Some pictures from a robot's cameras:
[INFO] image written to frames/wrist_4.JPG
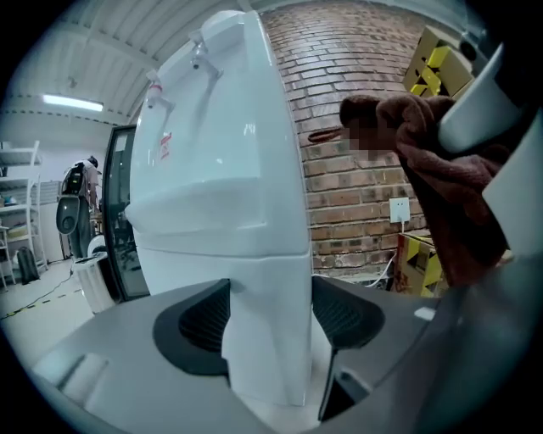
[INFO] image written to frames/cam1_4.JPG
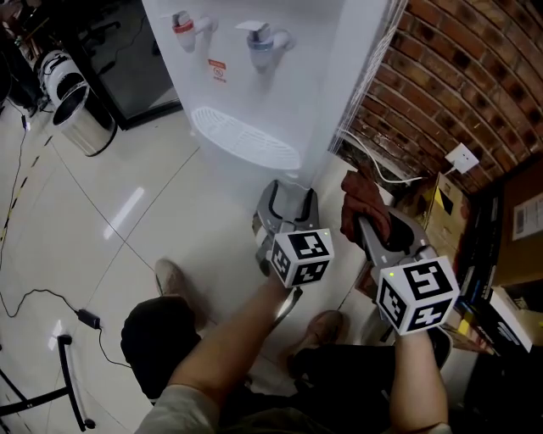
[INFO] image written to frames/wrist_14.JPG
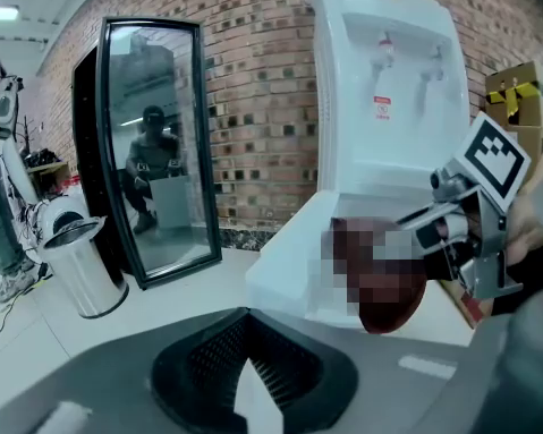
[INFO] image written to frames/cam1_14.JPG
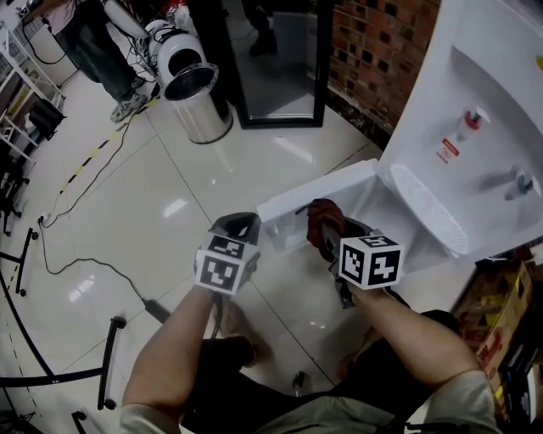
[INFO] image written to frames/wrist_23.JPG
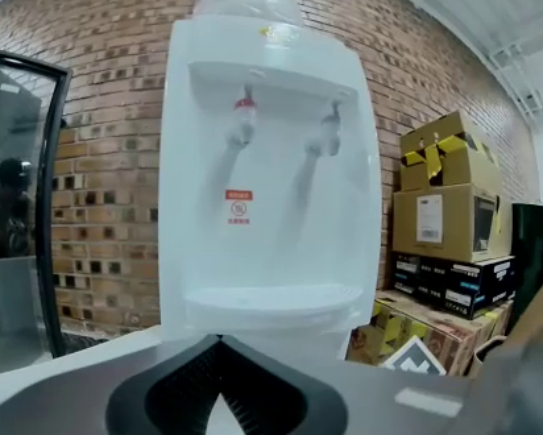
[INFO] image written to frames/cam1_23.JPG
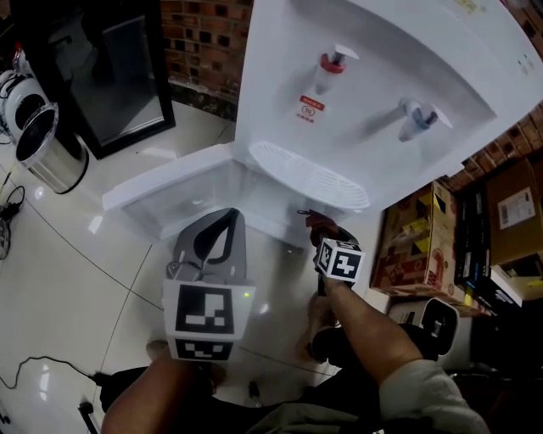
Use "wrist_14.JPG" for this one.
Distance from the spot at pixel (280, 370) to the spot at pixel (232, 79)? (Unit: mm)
It comes to 878 mm.

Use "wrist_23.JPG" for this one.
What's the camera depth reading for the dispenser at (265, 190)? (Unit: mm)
Roughly 258 mm.

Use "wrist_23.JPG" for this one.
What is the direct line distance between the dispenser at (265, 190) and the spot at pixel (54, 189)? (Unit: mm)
About 759 mm apart.

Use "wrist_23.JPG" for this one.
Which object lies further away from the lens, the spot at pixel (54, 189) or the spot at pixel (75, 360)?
The spot at pixel (54, 189) is further away.

